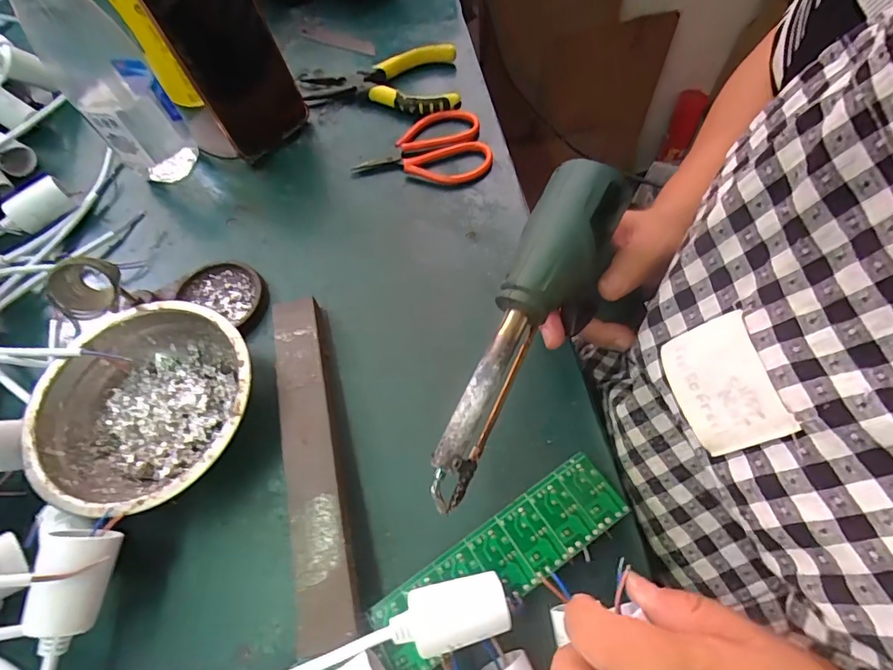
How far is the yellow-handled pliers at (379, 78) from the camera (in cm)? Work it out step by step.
Edge pixels: (298, 86), (456, 57)
Actual span across the view ≈ 14.9 cm
Span in the image = sqrt((456 - 298)^2 + (86 - 57)^2) = 161 px
Focal length ≈ 460 px
Distance from the camera = focal length * actual span / span in the image = 460 * 14.9 / 161 = 42.6 cm
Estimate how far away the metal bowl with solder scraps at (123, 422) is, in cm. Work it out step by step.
Edge pixels: (24, 410), (246, 409)
Actual span across the view ≈ 13.7 cm
Span in the image = sqrt((246 - 24)^2 + (410 - 409)^2) = 222 px
Distance from the camera = focal length * actual span / span in the image = 460 * 13.7 / 222 = 28.4 cm
